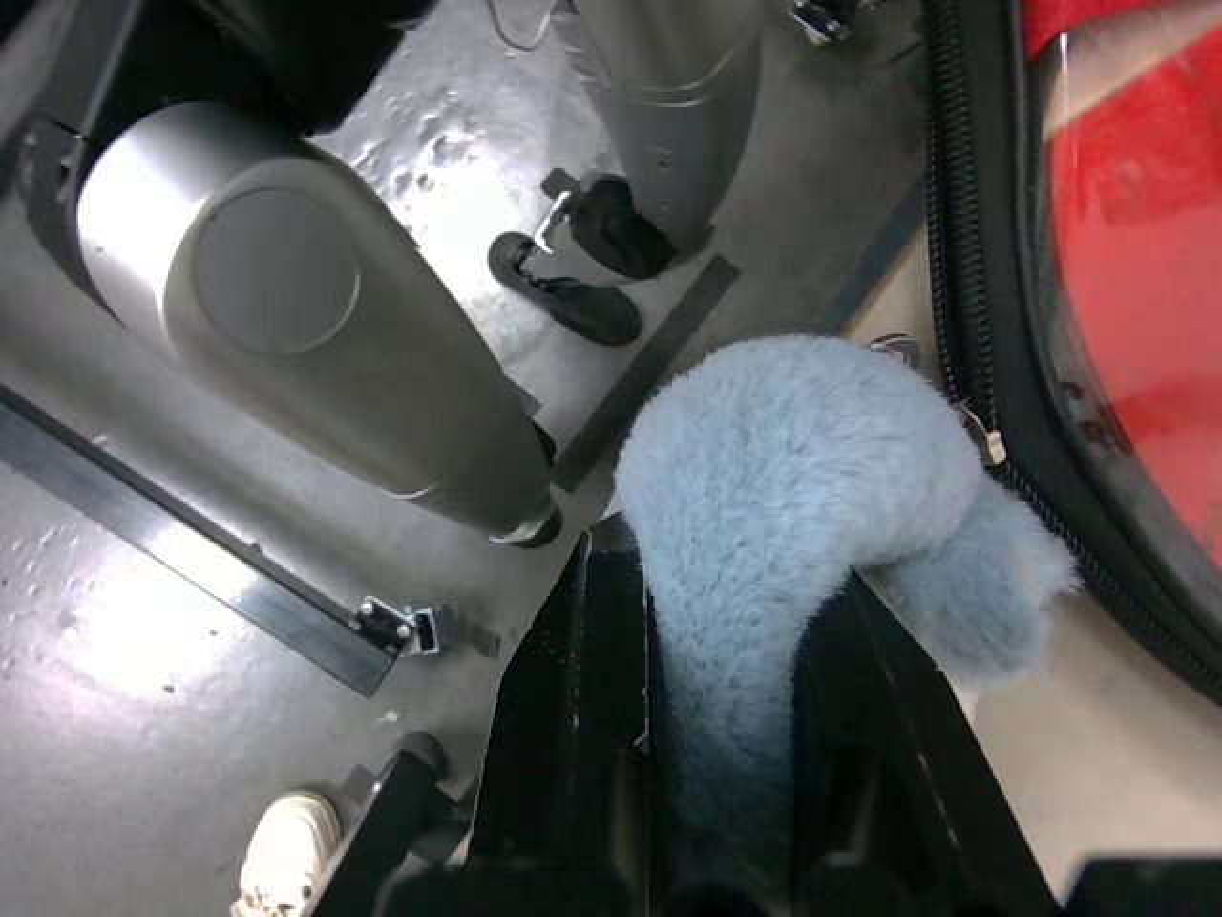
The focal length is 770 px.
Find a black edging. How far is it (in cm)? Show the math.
Location: (41, 447)
Opposite edges: (168, 569), (202, 516)
Size in the image = √((202 − 168)² + (569 − 516)²) = 63 px
True size ≈ 6.5 cm
Distance = focal length × true size ÷ size in the image = 770 × 6.5 ÷ 63 = 79.4 cm
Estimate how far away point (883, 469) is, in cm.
7.6
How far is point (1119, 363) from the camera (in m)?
0.139
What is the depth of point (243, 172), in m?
0.218
